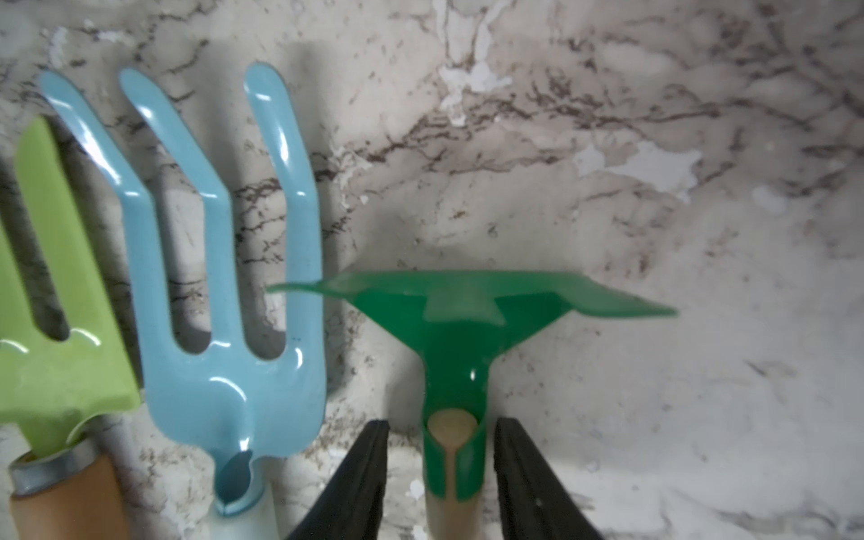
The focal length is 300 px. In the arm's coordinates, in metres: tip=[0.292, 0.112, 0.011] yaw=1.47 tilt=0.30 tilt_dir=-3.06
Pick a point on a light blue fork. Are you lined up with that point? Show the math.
Light blue fork: pixel (241, 406)
Where the gripper would land: (435, 440)
Error right in the image ≈ -0.062 m
Error up in the image ≈ 0.009 m
Image right, in the arm's axes = (cos(yaw), sin(yaw)) = (cos(1.47), sin(1.47)) = (0.101, 0.995)
Image up, in the arm's axes = (-sin(yaw), cos(yaw)) = (-0.995, 0.101)
Move = error right · image right + error up · image up = -0.062 · (0.101, 0.995) + 0.009 · (-0.995, 0.101) = (-0.015, -0.061) m
Goal = tip + move = (0.292, 0.112) + (-0.015, -0.061) = (0.277, 0.051) m
Length of the move = √((-0.015)² + (-0.061)²) = 0.063 m
Lined up (within 0.02 m)? 0.063 ≥ 0.02, so no
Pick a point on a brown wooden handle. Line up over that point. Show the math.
Brown wooden handle: pixel (76, 510)
Where the gripper would land: (435, 440)
Error right in the image ≈ -0.119 m
Error up in the image ≈ -0.026 m
Image right, in the arm's axes = (cos(yaw), sin(yaw)) = (cos(1.47), sin(1.47)) = (0.101, 0.995)
Image up, in the arm's axes = (-sin(yaw), cos(yaw)) = (-0.995, 0.101)
Move = error right · image right + error up · image up = -0.119 · (0.101, 0.995) + (-0.026) · (-0.995, 0.101) = (0.014, -0.121) m
Goal = tip + move = (0.292, 0.112) + (0.014, -0.121) = (0.306, -0.009) m
Length of the move = √(0.014² + (-0.121)²) = 0.122 m
Lined up to begin with (within 0.02 m)? 0.122 ≥ 0.02, so no
